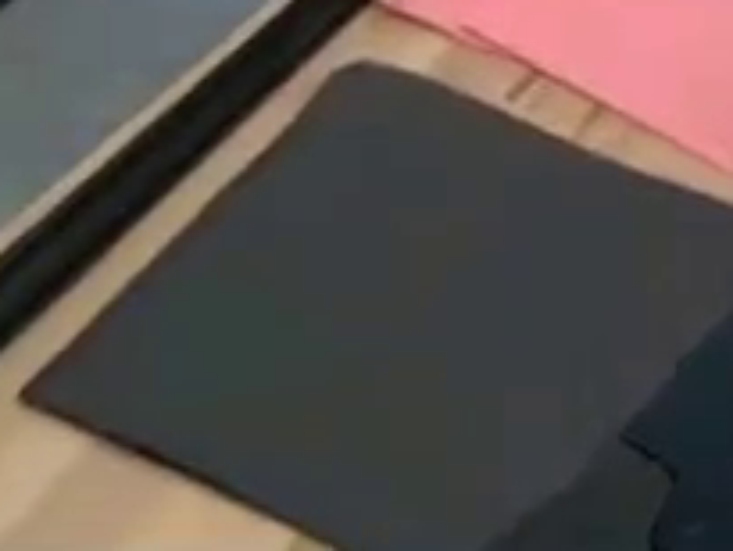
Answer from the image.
What distance separates the spot at (731, 202) from the camera? Answer in a sentence.

Measured from the camera, the spot at (731, 202) is 54.4 centimetres away.

Tell me the distance between the spot at (91, 459) and the spot at (534, 248). Answer in a sentence.

The real-world distance between the spot at (91, 459) and the spot at (534, 248) is approximately 19.5 centimetres.

How much further from the lens than the spot at (355, 495) is the spot at (73, 248)? Answer in a sentence.

The spot at (73, 248) is farther from the camera than the spot at (355, 495) by 6.8 centimetres.

How far away does the spot at (459, 26) sit from the point where this was shot? Answer in a sentence.

The scene depth at the spot at (459, 26) is 63.2 centimetres.

Distance from the spot at (731, 202) to the spot at (73, 248)? Answer in a sentence.

Taking depth into account, the spot at (73, 248) and the spot at (731, 202) are 29.1 centimetres apart.

Judging by depth only, is the spot at (91, 459) nearer to the viewer than the spot at (148, 134)? Write 1 for yes and 0 for no.

1

Camera distance of the spot at (534, 248)? Answer in a sentence.

The spot at (534, 248) has a depth from the camera of 52.7 centimetres.

Between the spot at (148, 134) and the spot at (355, 495), how far is it? Answer in a sentence.

A straight line from the spot at (355, 495) to the spot at (148, 134) would be 20.3 centimetres long.

